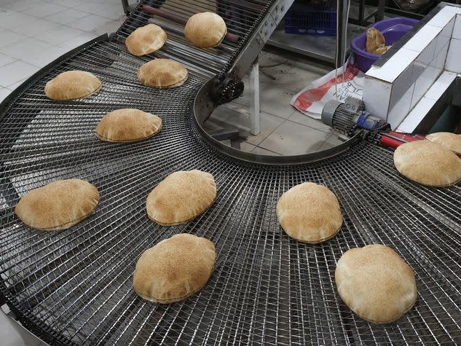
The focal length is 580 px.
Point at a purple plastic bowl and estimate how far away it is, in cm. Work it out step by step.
Pixel: (389, 35)
Opposite edges: (355, 59), (409, 18)
Size in the image = sqrt((409 - 355)^2 + (59 - 18)^2) = 68 px
True size ≈ 29.5 cm
Distance from the camera = focal length * true size / size in the image = 580 * 29.5 / 68 = 251.6 cm
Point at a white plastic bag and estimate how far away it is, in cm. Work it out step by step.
Pixel: (330, 89)
Opposite edges: (296, 108), (363, 72)
Size in the image = sqrt((363 - 296)^2 + (108 - 72)^2) = 76 px
True size ≈ 31.7 cm
Distance from the camera = focal length * true size / size in the image = 580 * 31.7 / 76 = 241.9 cm
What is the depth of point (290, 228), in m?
1.289
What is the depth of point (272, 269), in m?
1.243
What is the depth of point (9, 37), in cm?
292.7
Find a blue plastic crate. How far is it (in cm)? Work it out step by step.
Pixel: (312, 19)
Opposite edges: (284, 21), (336, 17)
Size in the image = sqrt((336 - 284)^2 + (21 - 17)^2) = 52 px
True size ≈ 24.7 cm
Distance from the camera = focal length * true size / size in the image = 580 * 24.7 / 52 = 275.5 cm
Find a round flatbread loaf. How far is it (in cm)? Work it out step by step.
Pixel: (57, 205)
Opposite edges: (17, 214), (99, 194)
Size in the image = sqrt((99 - 17)^2 + (214 - 194)^2) = 84 px
True size ≈ 19.4 cm
Distance from the camera = focal length * true size / size in the image = 580 * 19.4 / 84 = 134.0 cm
